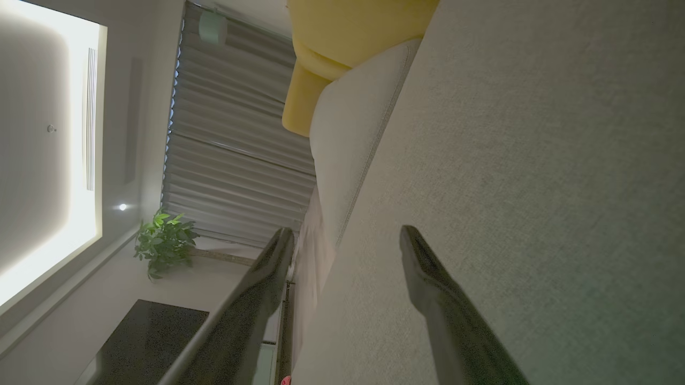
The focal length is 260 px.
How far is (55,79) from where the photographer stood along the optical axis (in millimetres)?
2005

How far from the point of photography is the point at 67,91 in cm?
214.7

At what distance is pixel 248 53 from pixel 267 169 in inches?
58.48

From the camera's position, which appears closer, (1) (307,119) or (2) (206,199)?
(1) (307,119)

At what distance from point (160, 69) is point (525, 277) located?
13.691 feet

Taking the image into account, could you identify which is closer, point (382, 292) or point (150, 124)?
point (382, 292)

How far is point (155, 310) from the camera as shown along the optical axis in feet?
8.50

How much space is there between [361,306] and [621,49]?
28.0 centimetres

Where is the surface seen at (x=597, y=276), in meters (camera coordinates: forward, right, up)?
(0.109, 0.109, -0.027)

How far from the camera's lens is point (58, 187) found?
2.32 meters

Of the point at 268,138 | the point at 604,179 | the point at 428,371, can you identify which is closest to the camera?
the point at 604,179

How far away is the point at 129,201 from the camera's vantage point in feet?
11.35

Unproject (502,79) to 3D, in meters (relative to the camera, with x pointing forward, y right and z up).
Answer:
(0.184, 0.113, 0.096)

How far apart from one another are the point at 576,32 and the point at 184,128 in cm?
413.2

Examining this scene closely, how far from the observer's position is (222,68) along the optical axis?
3.26 meters

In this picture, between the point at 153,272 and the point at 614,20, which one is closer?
the point at 614,20

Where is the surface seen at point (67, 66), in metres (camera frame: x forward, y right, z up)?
(2.060, -2.308, 1.244)

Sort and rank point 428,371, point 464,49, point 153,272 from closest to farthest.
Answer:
point 428,371 → point 464,49 → point 153,272

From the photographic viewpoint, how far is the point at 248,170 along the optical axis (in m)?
3.80

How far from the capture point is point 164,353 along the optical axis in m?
2.25

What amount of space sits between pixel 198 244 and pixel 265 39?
292.5 cm

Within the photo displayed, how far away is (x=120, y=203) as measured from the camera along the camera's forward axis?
3.25 metres

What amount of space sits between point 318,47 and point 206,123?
284.6cm
